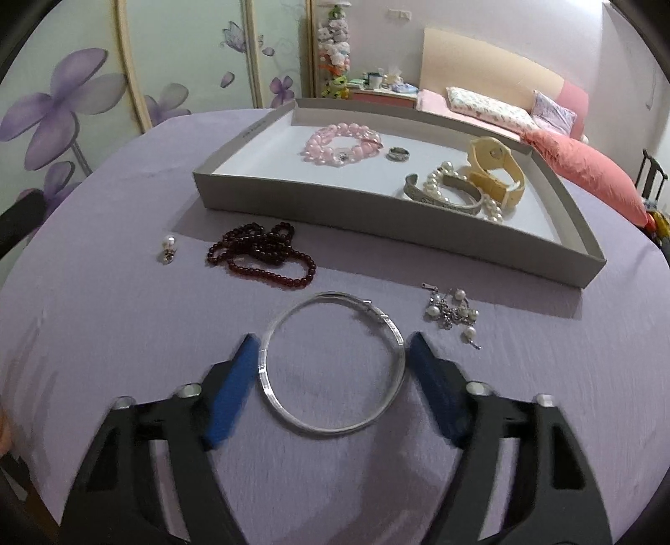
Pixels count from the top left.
Measured from the camera, the pearl earring at pixel (169, 247) is 6.2 inches away.
Seen from the camera, the grey tray at pixel (377, 221) lies at a depth of 6.1 inches.
The camera's distance to point (380, 351) comes out to 4.8 inches.
The distance separating the grey tray at pixel (377, 221) and point (131, 174) is roughly 13.6 inches.
